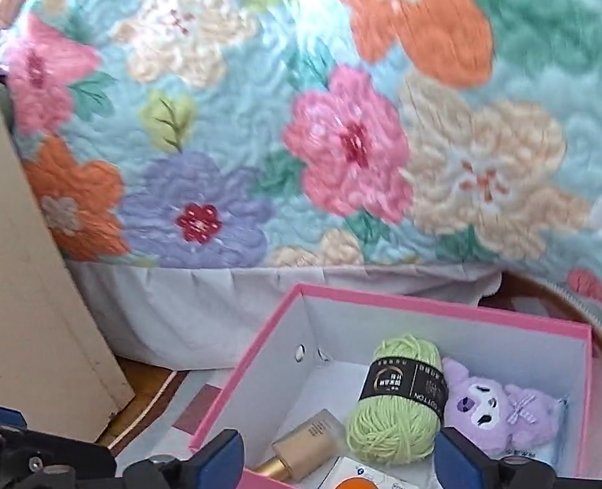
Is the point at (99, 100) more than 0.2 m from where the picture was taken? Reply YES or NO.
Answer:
YES
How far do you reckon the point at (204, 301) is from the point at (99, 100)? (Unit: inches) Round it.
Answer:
10 in
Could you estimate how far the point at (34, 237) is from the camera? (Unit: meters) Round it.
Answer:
The point at (34, 237) sits about 0.43 m away.
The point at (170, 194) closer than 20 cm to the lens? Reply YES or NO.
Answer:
NO
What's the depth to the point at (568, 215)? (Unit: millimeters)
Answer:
Somewhere near 307 mm.
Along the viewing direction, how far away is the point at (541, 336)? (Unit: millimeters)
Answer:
Close to 379 mm.
